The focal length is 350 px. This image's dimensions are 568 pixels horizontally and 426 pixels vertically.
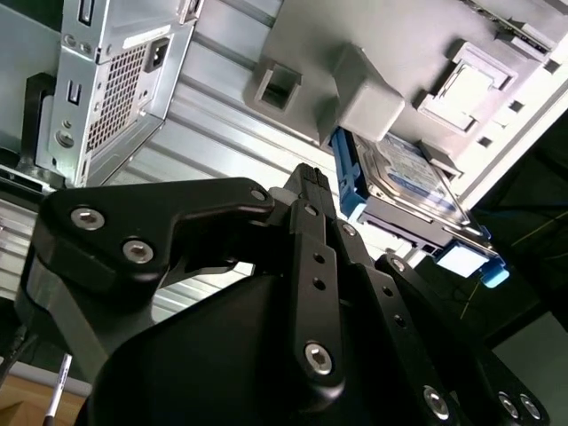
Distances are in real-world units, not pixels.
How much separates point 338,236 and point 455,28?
0.259 m

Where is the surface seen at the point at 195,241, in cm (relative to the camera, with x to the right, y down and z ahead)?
(-2.5, 0.9, 9.9)

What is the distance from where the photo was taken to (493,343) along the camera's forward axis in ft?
5.473

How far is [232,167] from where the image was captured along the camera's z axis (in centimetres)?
37.5

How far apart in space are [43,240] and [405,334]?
3.17 inches

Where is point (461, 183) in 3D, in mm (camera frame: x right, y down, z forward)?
(190, -30, 372)

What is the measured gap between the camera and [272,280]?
0.091 meters

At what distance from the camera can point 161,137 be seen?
0.359 metres

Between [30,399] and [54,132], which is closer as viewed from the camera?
[54,132]

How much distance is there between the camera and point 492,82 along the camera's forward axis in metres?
0.296

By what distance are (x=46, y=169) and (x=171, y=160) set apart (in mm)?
184

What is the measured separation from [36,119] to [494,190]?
137.3 centimetres

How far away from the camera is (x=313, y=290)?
82 mm

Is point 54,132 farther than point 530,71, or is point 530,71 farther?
point 530,71

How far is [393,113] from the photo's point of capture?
0.189 meters

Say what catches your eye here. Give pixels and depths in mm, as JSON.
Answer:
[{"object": "disk", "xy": [404, 177], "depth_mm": 250}]

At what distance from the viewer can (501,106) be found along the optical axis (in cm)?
31.8

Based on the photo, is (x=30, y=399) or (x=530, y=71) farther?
(x=30, y=399)
